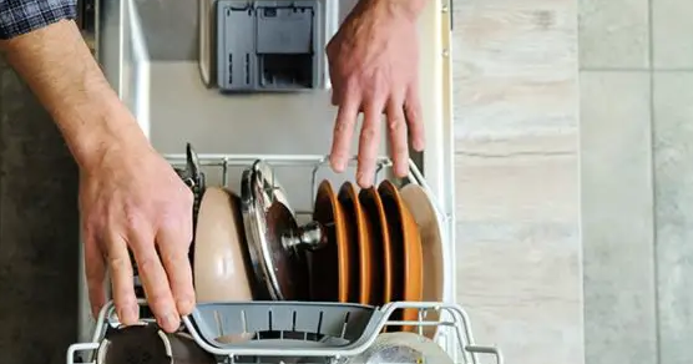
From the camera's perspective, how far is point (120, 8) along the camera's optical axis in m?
1.43

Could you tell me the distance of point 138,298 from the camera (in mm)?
1059

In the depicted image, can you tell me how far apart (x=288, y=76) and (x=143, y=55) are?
0.19 m

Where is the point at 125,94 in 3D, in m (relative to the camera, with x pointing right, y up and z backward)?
(-0.28, 0.11, -1.42)

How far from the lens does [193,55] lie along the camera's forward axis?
1447 millimetres

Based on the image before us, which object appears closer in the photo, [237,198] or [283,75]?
[237,198]

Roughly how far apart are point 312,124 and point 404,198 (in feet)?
0.77

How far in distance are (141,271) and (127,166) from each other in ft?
0.34

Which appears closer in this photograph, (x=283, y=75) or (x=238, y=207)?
(x=238, y=207)

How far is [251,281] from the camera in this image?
1.10 meters

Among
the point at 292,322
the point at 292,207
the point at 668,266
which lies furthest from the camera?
the point at 668,266

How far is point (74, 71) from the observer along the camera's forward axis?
104 cm

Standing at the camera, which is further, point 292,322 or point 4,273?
point 4,273

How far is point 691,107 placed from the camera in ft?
5.71

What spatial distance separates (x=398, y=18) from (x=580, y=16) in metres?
0.59

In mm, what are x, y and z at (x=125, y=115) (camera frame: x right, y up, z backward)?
(-198, 60, -1025)

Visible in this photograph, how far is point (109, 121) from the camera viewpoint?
1.01 meters

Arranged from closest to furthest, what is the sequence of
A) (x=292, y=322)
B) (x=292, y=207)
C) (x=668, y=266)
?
(x=292, y=322), (x=292, y=207), (x=668, y=266)

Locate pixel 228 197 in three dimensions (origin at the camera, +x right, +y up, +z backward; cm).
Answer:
(-12, -2, -112)

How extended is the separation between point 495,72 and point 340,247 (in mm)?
512

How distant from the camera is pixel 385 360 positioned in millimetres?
938

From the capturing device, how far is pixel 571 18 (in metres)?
1.56

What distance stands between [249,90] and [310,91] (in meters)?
0.08
